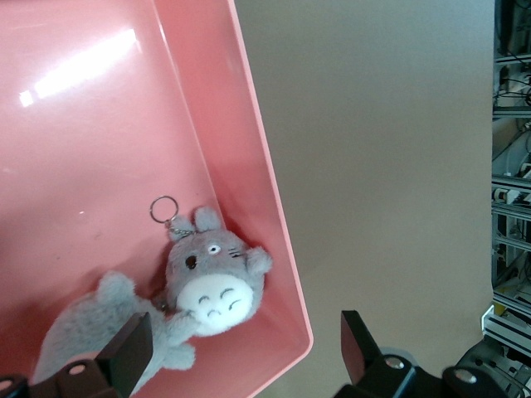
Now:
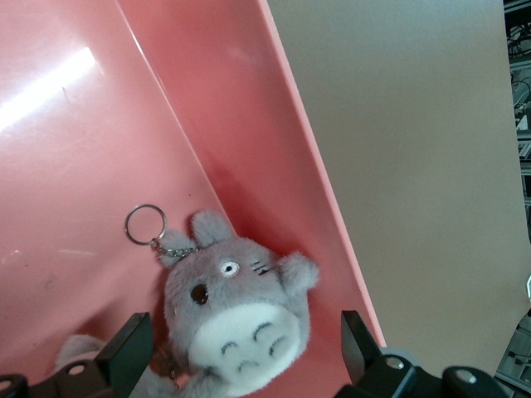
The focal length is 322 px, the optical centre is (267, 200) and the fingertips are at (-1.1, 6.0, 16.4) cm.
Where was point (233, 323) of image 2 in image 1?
[208, 284]
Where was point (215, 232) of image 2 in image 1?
[209, 223]
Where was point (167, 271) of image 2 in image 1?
[172, 243]
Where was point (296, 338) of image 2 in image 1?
[249, 303]
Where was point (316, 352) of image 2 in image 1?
[264, 318]
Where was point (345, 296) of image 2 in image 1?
[288, 284]
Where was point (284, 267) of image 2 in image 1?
[249, 255]
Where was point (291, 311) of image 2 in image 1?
[249, 284]
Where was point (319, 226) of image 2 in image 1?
[276, 232]
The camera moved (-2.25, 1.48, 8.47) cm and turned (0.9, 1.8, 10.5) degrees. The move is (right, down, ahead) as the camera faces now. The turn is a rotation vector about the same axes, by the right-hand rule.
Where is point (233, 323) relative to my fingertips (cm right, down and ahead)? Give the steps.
Match in image 1: (208, 284)
Lens distortion: small
With the camera's turn undone = (208, 284) rotated by (-0.9, -1.8, -10.5) degrees = (214, 300)
Shift in y = 300 − 323 = -23 px
Pixels from centre = 300 − 200 = 100 px
Depth = (focal length × move down − pixels from centre × move ahead) ÷ shift = (322 × 1.48 − 100 × 8.47) ÷ (-23) = (476.56 − 847) ÷ (-23) = -370.44 ÷ (-23) = 16.1 cm
Right of the camera = (x − centre x) × depth ÷ focal length = (233 − 267) × 16.1 ÷ 322 = -1.7 cm
Down from the camera = (y − centre y) × depth ÷ focal length = (323 − 200) × 16.1 ÷ 322 = 6.2 cm
Offset = (right, down, depth) − fingertips = (-1.7, 6.2, 16.1) − (-1.1, 6.0, 16.4) = (-0.6, 0.2, -0.3) cm
Between the fingers? yes
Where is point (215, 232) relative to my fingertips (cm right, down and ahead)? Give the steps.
Match in image 1: (209, 223)
Lens distortion: small, but the parallax is too slight for a reliable depth
Depth by eye ≈ 19.2 cm
Right of the camera = (x − centre x) × depth ÷ focal length = (215 − 267) × 19.2 ÷ 322 = -3.1 cm
Down from the camera = (y − centre y) × depth ÷ focal length = (232 − 200) × 19.2 ÷ 322 = 1.9 cm
Offset = (right, down, depth) − fingertips = (-3.1, 1.9, 19.2) − (-1.1, 6.0, 16.4) = (-2.0, -4.1, 2.8) cm
Between the fingers? no
